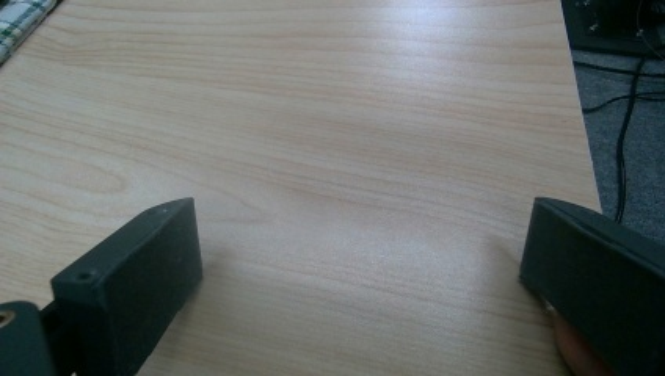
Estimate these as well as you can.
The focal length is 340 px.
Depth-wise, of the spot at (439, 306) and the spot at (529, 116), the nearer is the spot at (439, 306).
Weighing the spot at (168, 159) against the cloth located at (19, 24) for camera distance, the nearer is the spot at (168, 159).
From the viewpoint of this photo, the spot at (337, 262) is 99 mm away.
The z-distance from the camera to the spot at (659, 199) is 857 mm.
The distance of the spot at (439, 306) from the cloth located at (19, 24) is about 200 mm.
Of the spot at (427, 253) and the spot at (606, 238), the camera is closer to the spot at (606, 238).
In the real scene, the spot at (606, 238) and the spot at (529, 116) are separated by 74 mm, point to point.
